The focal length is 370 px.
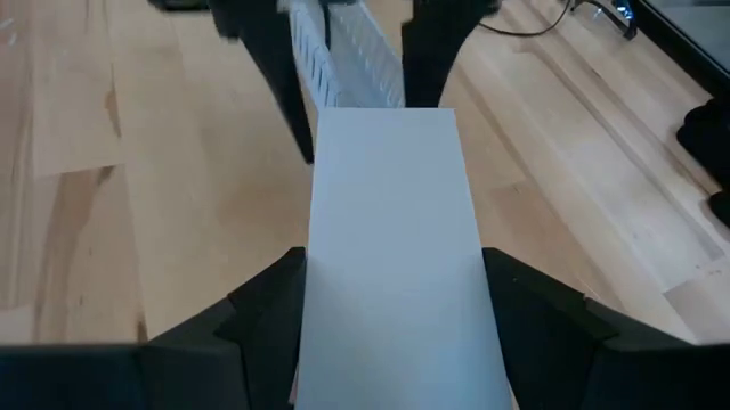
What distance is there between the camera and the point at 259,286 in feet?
0.25

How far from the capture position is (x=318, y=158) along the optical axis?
118mm

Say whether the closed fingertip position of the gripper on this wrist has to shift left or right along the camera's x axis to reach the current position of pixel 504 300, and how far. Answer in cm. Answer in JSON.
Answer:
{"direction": "right", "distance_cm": 2.3}

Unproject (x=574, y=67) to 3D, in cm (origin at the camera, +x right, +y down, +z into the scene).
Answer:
(21.8, -14.3, 37.9)

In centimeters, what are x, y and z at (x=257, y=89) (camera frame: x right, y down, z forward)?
(-7.8, -8.5, 26.9)

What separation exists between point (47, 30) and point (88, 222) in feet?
0.54

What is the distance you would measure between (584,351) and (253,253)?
173 millimetres

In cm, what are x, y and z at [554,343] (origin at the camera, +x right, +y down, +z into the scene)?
(3.6, 2.6, 7.0)

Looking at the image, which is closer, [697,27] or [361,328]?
[361,328]

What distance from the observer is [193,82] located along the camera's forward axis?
259 millimetres

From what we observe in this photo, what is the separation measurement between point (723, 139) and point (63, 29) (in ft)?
1.80

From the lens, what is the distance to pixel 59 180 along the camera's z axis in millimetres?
201

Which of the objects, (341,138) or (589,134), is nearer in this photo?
(341,138)

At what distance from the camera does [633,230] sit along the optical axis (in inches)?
10.86

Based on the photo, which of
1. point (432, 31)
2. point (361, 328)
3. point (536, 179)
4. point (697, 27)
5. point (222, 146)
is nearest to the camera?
point (361, 328)

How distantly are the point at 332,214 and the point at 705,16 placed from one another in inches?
24.08

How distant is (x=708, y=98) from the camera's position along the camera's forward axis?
408mm

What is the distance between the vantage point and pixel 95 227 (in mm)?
193

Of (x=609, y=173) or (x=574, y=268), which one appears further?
(x=609, y=173)

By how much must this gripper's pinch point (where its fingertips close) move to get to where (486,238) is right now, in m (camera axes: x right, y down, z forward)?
(0.070, 0.003, 0.134)

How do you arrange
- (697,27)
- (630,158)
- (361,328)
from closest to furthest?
(361,328), (630,158), (697,27)

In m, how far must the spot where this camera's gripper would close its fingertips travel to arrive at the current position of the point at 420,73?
0.12

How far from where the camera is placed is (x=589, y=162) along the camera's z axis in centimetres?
30.7

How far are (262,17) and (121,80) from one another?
0.519 ft

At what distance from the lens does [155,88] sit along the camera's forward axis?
9.81 inches

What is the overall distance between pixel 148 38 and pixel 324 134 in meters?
0.23

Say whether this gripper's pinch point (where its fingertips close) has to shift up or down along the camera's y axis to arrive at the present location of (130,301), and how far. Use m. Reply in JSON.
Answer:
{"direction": "down", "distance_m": 0.028}
